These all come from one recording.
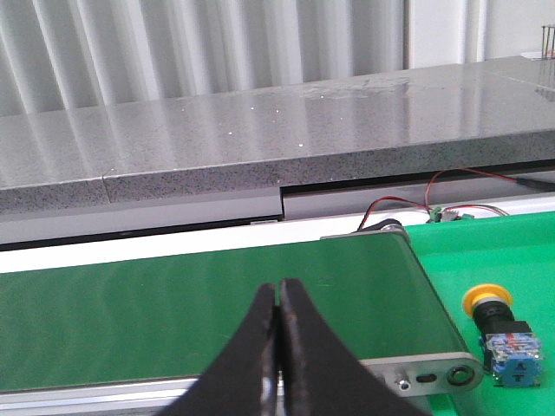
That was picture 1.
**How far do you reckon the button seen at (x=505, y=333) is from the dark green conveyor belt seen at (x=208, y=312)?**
~0.222 m

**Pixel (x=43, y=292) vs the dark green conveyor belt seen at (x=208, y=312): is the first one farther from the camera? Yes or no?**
yes

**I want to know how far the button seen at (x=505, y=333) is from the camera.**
~0.319 m

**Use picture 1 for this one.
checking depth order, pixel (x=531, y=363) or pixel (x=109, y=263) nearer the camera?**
pixel (x=531, y=363)

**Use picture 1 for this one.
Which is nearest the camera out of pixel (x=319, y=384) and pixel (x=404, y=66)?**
pixel (x=319, y=384)

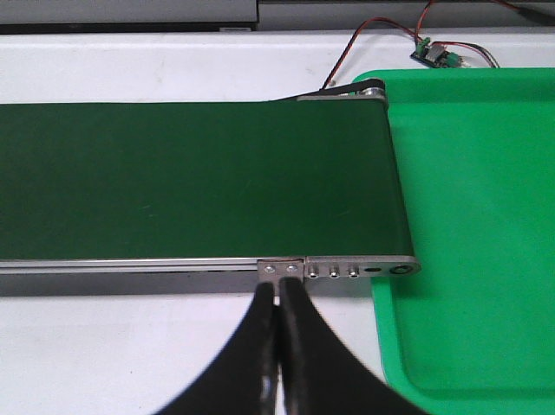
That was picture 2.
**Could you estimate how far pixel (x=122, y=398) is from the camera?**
~0.316 m

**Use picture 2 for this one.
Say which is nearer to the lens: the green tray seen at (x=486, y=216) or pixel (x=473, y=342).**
pixel (x=473, y=342)

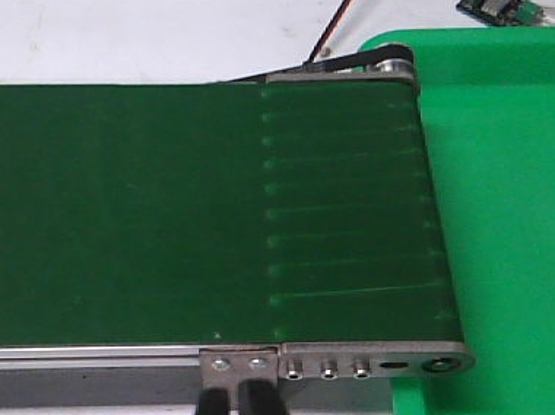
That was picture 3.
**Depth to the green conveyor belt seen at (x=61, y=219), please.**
~0.327 m

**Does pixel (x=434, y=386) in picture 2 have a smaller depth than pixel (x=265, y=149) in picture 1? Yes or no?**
yes

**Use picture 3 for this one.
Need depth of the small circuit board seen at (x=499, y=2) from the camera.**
~0.511 m

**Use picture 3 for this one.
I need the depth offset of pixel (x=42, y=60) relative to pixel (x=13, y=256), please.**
~0.165 m

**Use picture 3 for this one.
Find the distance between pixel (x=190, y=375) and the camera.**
~0.315 m

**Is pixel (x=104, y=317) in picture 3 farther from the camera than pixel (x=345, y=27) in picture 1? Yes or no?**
no

